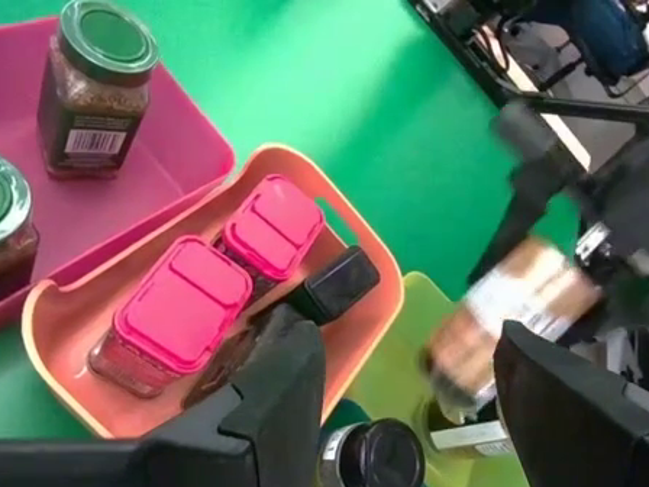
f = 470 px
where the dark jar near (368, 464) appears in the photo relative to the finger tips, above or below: below
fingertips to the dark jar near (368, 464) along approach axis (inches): 3
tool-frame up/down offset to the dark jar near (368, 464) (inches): down: 5
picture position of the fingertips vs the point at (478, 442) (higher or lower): higher
